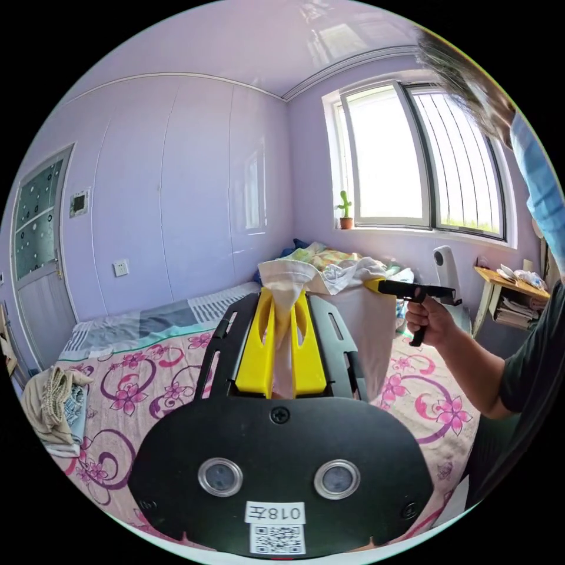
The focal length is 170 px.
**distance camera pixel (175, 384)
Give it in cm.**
Close to 53.2cm.

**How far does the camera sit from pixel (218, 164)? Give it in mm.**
1406mm.

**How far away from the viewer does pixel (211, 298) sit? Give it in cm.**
Its depth is about 151.9cm.

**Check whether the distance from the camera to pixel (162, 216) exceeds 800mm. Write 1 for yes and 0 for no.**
1

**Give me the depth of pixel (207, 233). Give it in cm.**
Estimated at 155.6cm.

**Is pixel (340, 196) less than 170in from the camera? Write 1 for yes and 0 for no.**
1

